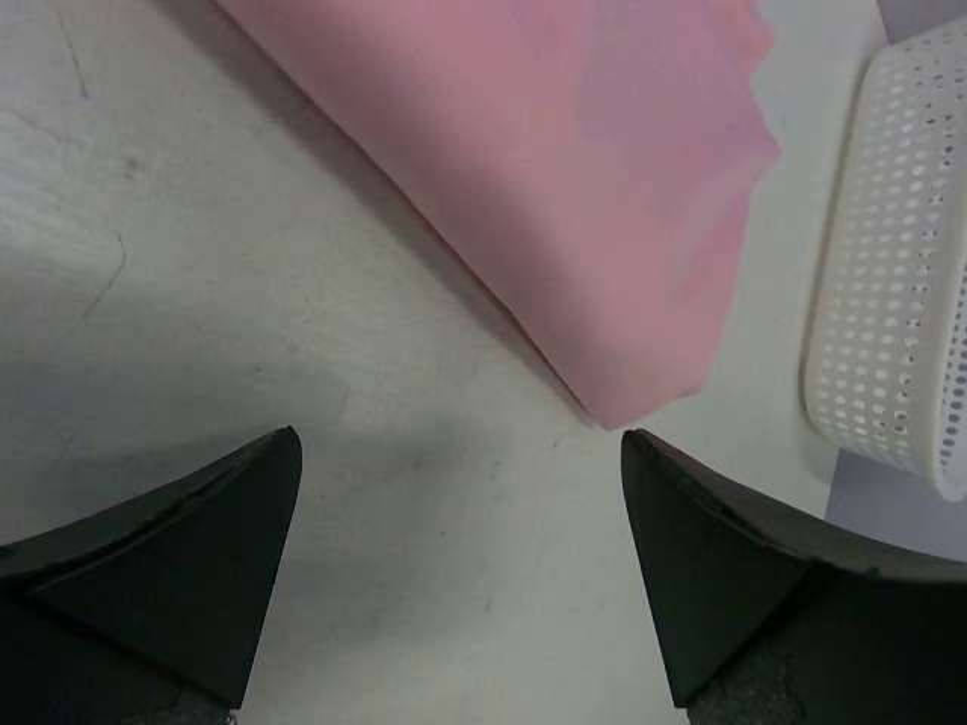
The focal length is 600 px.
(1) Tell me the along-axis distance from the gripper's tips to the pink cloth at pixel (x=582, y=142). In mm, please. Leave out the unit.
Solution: 69
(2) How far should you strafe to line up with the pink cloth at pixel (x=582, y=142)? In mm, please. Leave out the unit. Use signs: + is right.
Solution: +32
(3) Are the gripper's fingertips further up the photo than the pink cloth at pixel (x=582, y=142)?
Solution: no
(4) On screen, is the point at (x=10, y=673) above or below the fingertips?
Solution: below
